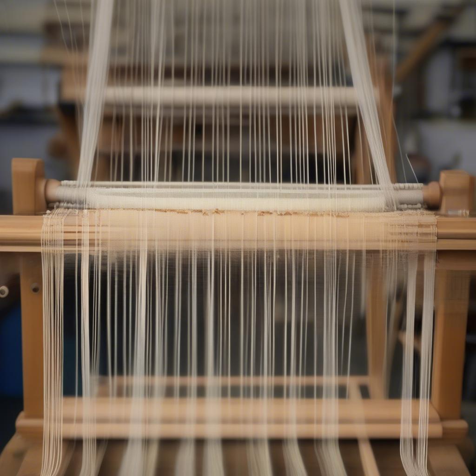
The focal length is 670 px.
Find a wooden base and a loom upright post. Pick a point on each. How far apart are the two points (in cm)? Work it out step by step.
Wooden base: at (240, 420), depth ≈ 147.5 cm
Loom upright post: at (30, 284), depth ≈ 140.4 cm
Difference in the image plane ≈ 53.3 cm
Depth difference = 147.5 - 140.4 = 7.1 cm
Total distance = √(difference in the image plane² + depth difference²) = √(53.3² + 7.1²) = 53.8 cm
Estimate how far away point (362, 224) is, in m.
1.35
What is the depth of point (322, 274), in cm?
140.3
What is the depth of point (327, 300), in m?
1.43
